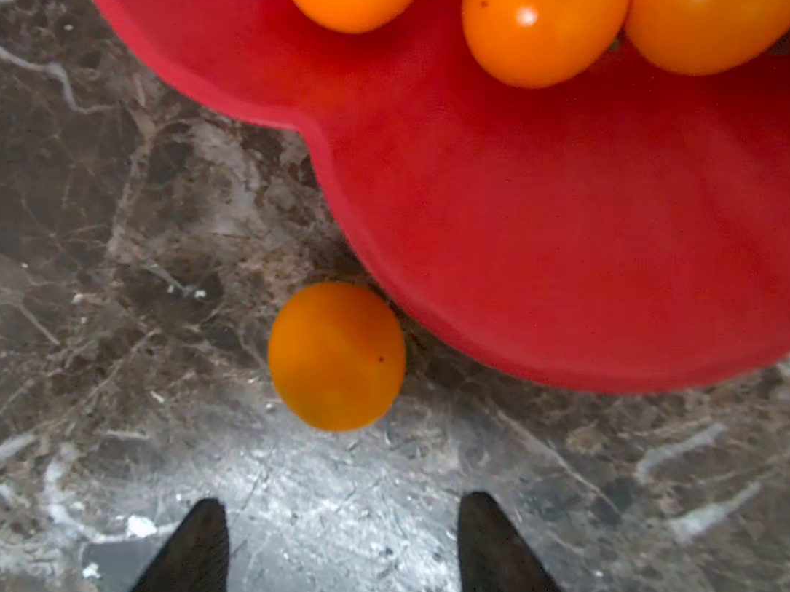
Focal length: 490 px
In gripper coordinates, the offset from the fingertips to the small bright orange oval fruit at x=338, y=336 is 0.002 m to the left, 0.023 m up and 0.026 m forward.
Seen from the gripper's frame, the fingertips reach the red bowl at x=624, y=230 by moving 0.049 m to the right, 0.051 m up and 0.017 m forward.
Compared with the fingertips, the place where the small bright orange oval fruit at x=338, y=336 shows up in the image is higher.
